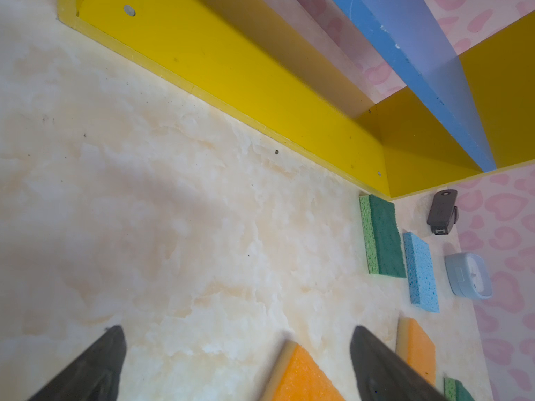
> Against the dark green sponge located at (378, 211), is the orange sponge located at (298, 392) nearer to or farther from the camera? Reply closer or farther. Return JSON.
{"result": "closer"}
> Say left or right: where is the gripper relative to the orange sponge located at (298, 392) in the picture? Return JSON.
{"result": "left"}
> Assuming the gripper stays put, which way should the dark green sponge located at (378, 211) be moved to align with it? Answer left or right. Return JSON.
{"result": "left"}
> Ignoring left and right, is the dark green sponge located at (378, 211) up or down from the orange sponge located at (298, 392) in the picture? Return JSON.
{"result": "up"}
